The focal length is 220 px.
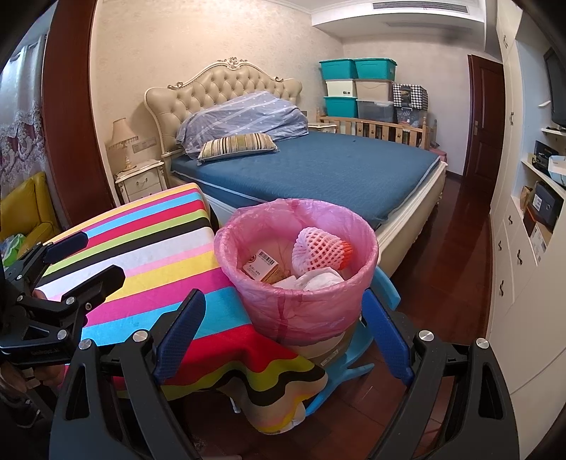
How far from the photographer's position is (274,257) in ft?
1.30

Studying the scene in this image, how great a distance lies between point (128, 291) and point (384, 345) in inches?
13.26

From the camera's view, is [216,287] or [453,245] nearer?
[216,287]

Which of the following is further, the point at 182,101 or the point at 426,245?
the point at 182,101

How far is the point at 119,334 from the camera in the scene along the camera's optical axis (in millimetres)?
196

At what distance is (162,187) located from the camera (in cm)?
168.0

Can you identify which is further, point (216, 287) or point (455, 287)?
point (455, 287)

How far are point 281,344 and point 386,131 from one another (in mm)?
3092

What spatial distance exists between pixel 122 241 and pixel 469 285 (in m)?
1.76

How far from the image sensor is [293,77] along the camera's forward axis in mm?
2570

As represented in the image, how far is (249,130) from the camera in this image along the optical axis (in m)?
1.75

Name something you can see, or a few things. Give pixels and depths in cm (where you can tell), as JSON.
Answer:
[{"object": "foam fruit net", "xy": [320, 253]}, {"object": "blue stool", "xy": [383, 283], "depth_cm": 43.8}, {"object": "striped table", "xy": [148, 255], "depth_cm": 33.4}, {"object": "labelled carton", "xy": [263, 266], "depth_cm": 37.1}, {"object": "pink-lined bin", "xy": [301, 301], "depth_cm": 22.0}]

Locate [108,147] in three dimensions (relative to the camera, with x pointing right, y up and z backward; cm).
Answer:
(-160.0, 78.2, -137.6)

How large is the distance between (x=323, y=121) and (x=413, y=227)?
2920 millimetres

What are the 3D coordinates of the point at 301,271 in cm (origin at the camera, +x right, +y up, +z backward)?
(2.4, -5.8, -32.6)

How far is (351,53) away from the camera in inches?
116.25

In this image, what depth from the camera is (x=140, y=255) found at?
334 millimetres

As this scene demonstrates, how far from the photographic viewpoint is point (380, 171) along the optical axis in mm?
1023
